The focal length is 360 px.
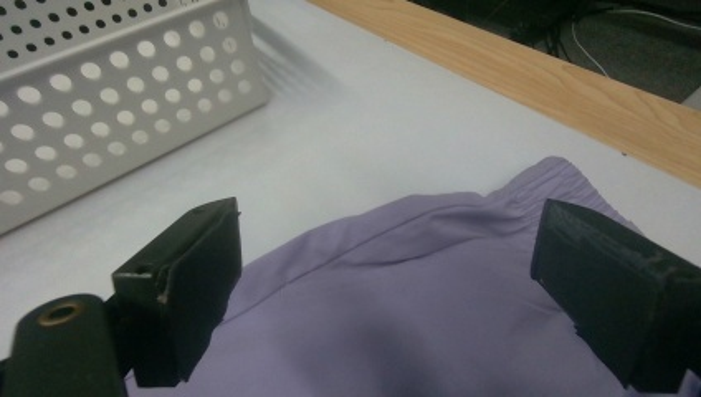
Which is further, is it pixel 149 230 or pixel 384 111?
pixel 384 111

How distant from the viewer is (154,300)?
60 millimetres

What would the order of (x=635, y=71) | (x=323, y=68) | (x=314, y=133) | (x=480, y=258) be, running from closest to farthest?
(x=480, y=258) < (x=314, y=133) < (x=323, y=68) < (x=635, y=71)

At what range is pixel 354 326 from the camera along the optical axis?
0.535ft

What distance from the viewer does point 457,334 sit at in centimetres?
15.6

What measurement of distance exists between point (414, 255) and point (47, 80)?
0.200 m

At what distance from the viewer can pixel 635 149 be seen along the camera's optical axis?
23.6 centimetres

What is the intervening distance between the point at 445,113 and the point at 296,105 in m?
0.107

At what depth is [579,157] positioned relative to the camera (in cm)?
21.0

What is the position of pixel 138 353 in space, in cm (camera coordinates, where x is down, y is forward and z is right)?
(2.8, 6.3, -3.8)

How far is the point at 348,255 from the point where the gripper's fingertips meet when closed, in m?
0.077

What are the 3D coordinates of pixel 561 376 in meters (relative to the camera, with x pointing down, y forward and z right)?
(0.072, 0.143, 0.085)

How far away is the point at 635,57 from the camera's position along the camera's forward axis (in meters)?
1.247

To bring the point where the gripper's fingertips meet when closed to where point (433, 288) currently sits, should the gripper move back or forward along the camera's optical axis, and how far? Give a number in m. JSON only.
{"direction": "forward", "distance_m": 0.058}

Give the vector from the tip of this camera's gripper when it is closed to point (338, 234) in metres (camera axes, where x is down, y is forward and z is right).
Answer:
(0.013, 0.081, -0.015)

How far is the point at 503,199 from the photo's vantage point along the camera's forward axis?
0.566 ft

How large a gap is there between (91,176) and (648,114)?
1.231 ft

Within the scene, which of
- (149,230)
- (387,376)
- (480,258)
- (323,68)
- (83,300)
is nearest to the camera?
(83,300)

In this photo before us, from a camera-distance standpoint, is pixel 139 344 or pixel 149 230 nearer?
pixel 139 344

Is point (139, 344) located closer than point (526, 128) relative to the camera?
Yes

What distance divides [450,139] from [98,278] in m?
0.218

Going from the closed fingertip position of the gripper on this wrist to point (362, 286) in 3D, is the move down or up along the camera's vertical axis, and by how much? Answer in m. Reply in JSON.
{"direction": "down", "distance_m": 0.037}

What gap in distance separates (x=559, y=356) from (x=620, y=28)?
168.8 cm

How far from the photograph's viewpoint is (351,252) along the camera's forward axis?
0.186 metres

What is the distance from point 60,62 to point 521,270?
24.4 cm

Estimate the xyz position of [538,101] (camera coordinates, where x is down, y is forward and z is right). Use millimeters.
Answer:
(-74, 274, 144)

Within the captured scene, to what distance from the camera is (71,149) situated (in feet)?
0.663
